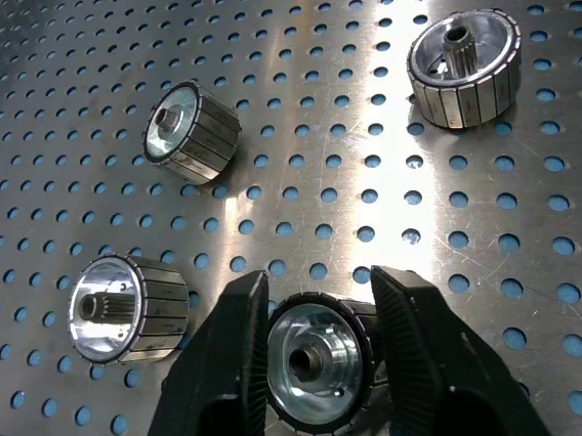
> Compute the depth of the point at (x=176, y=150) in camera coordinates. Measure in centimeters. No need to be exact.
I'd estimate 16 cm.
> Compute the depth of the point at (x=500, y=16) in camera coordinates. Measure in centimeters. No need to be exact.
I'd estimate 14 cm.
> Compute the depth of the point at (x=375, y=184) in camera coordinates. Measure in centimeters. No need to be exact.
I'd estimate 16 cm.
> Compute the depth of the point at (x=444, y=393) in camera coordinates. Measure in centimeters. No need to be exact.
I'd estimate 6 cm.
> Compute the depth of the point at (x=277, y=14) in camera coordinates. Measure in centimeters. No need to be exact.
I'd estimate 21 cm.
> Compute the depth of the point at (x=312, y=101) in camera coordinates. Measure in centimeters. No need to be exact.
I'd estimate 19 cm.
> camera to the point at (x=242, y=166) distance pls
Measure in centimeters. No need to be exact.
18 cm.
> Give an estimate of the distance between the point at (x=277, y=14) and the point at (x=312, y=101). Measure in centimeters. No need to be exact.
Roughly 6 cm.
